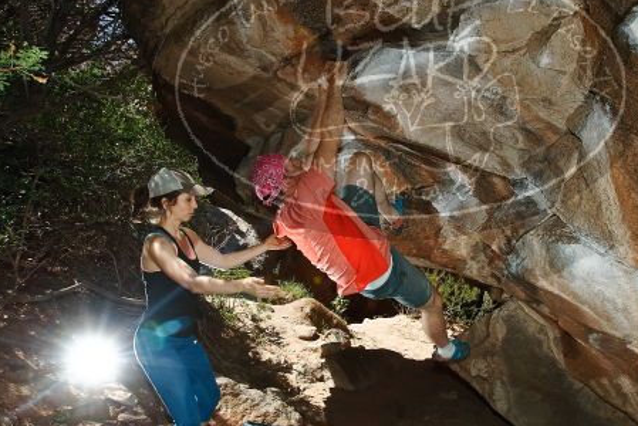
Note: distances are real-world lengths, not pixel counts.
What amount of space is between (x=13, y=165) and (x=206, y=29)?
2.42m

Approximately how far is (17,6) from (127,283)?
303cm

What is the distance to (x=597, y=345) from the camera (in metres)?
4.92

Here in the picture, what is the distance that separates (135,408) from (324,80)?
3478 mm

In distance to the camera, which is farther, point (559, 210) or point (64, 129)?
point (64, 129)

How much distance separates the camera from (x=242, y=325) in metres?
7.84

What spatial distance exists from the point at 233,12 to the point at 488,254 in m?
3.32

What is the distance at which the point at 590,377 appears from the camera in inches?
216

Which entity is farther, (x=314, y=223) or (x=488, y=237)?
(x=488, y=237)

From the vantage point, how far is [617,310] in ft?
14.5

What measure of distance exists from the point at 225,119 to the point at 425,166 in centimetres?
231

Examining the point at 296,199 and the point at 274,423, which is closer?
the point at 296,199

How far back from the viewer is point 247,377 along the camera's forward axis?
7014 millimetres

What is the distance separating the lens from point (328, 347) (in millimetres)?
7730

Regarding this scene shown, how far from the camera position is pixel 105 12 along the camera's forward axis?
6.78 m

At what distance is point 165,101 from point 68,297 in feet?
7.79

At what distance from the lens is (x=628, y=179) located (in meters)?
3.90

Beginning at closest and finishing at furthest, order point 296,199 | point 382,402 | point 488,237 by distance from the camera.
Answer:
point 296,199
point 488,237
point 382,402

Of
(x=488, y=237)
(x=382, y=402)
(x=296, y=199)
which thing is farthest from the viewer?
(x=382, y=402)

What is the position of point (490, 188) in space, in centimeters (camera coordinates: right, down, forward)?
(164, -24, 540)

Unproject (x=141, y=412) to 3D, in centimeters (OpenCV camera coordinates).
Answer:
(-158, 182, 550)

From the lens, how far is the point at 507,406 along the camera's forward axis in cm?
588

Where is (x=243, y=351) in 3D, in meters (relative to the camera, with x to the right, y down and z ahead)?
(-0.90, 1.73, 7.39)
